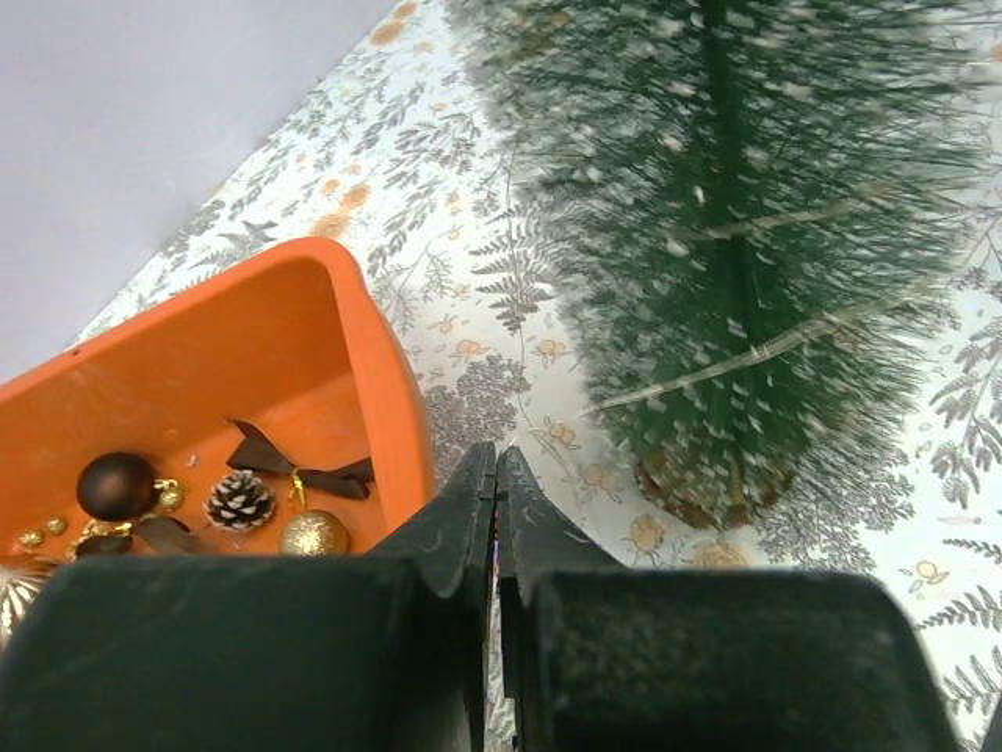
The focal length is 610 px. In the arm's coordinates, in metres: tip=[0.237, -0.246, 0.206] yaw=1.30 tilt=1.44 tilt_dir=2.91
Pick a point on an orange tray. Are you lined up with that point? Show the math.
Orange tray: pixel (284, 345)
Going straight down, the gripper lands at: (620, 618)
Offset right in the picture ≈ -0.194 m
Offset up in the picture ≈ 0.171 m
Picture right, in the arm's axes = (cos(yaw), sin(yaw)) = (cos(1.30), sin(1.30)) = (0.267, 0.964)
Picture up, in the arm's axes = (-sin(yaw), cos(yaw)) = (-0.964, 0.267)
Move = offset right * picture right + offset up * picture up = -0.194 * (0.267, 0.964) + 0.171 * (-0.964, 0.267) = (-0.217, -0.141) m
Target = tip + move = (0.237, -0.246) + (-0.217, -0.141) = (0.020, -0.387) m
Distance to move = sqrt((-0.217)^2 + (-0.141)^2) = 0.259 m
Lined up (within 0.02 m)? 0.259 >= 0.02, so no
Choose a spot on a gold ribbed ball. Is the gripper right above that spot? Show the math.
Gold ribbed ball: pixel (315, 533)
Going straight down, the gripper lands at: (620, 618)
Offset right in the picture ≈ -0.158 m
Offset up in the picture ≈ 0.047 m
Picture right, in the arm's axes = (cos(yaw), sin(yaw)) = (cos(1.30), sin(1.30)) = (0.267, 0.964)
Picture up, in the arm's axes = (-sin(yaw), cos(yaw)) = (-0.964, 0.267)
Move = offset right * picture right + offset up * picture up = -0.158 * (0.267, 0.964) + 0.047 * (-0.964, 0.267) = (-0.087, -0.140) m
Target = tip + move = (0.237, -0.246) + (-0.087, -0.140) = (0.150, -0.386) m
Distance to move = sqrt((-0.087)^2 + (-0.140)^2) = 0.165 m
Lined up (within 0.02 m)? 0.165 >= 0.02, so no
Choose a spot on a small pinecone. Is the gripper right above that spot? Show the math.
Small pinecone: pixel (241, 502)
Going straight down, the gripper lands at: (620, 618)
Offset right in the picture ≈ -0.215 m
Offset up in the picture ≈ 0.073 m
Picture right, in the arm's axes = (cos(yaw), sin(yaw)) = (cos(1.30), sin(1.30)) = (0.267, 0.964)
Picture up, in the arm's axes = (-sin(yaw), cos(yaw)) = (-0.964, 0.267)
Move = offset right * picture right + offset up * picture up = -0.215 * (0.267, 0.964) + 0.073 * (-0.964, 0.267) = (-0.128, -0.188) m
Target = tip + move = (0.237, -0.246) + (-0.128, -0.188) = (0.109, -0.434) m
Distance to move = sqrt((-0.128)^2 + (-0.188)^2) = 0.227 m
Lined up (within 0.02 m)? 0.227 >= 0.02, so no
